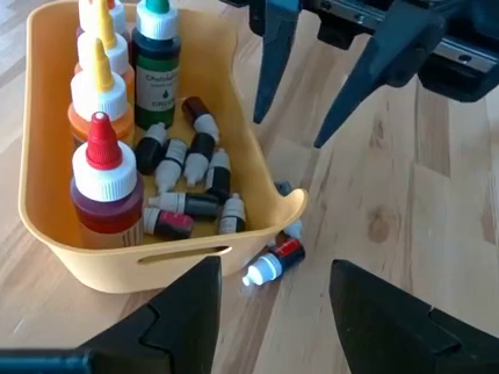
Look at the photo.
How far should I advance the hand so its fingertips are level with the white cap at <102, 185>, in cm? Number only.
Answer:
6.2
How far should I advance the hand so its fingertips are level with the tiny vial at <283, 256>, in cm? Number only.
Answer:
13.6
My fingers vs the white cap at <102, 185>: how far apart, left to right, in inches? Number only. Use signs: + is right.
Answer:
-2.9
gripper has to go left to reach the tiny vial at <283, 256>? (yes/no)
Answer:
No
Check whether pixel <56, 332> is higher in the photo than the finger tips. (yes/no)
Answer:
No
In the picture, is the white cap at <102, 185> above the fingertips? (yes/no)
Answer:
Yes
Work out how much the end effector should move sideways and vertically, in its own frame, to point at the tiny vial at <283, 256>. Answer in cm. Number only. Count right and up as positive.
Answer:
[1.4, -6.1]
